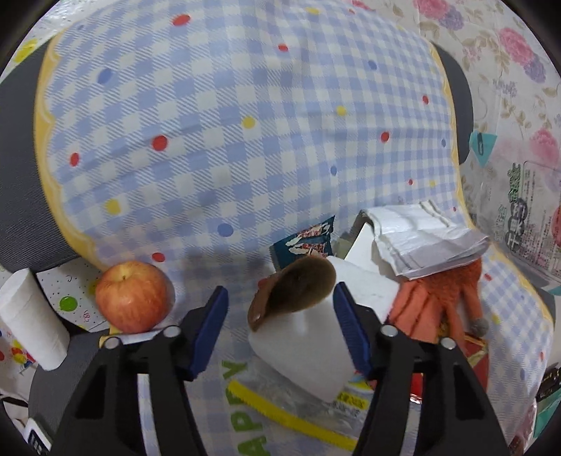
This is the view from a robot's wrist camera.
From the lens, point <227, 196> is about 17.9 centimetres away.
Point <233, 206> appears at a camera distance of 18.6 centimetres.
The estimated depth of point <258, 407> from the camera is 11.4 centimetres.
The camera sees point <331, 118> at a depth of 19.3 centimetres.
